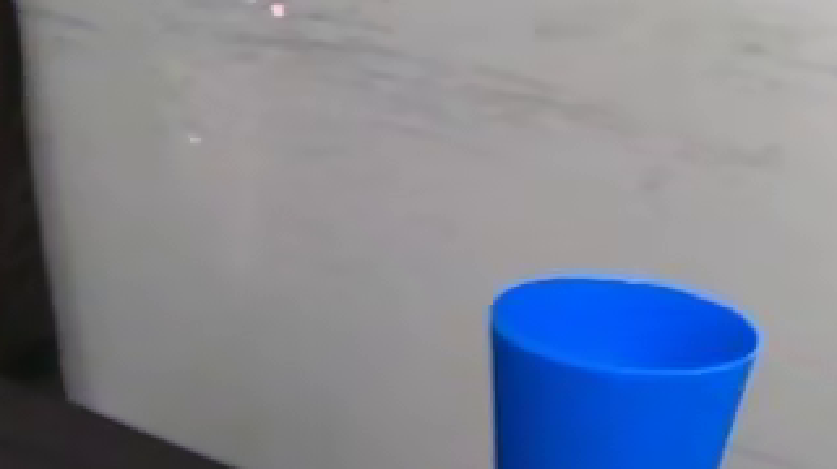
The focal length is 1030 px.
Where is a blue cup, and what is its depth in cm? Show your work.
Position in the image: (616, 373)
Opposite edges: (494, 355), (730, 421)
Apparent size = √((730 − 494)² + (421 − 355)²) = 245 px
Real size ≈ 5.4 cm
Distance from the camera = focal length × real size ÷ apparent size = 1030 × 5.4 ÷ 245 = 22.7 cm
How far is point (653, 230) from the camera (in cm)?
64.7
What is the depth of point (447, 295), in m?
0.743
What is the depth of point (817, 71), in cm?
57.1
